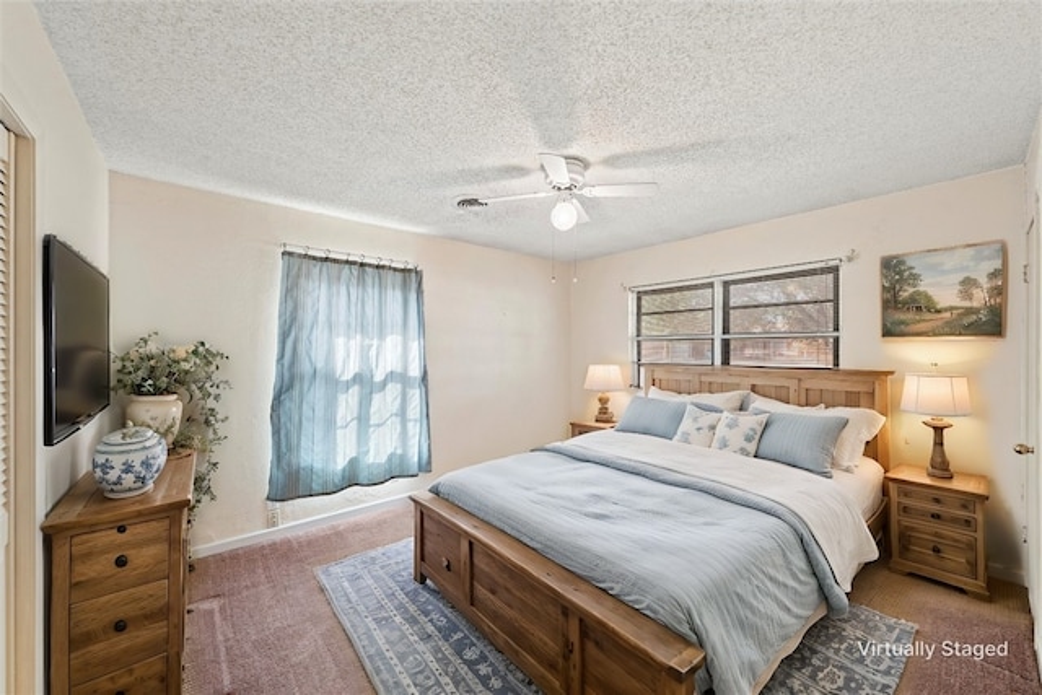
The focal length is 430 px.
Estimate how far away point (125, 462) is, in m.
1.656
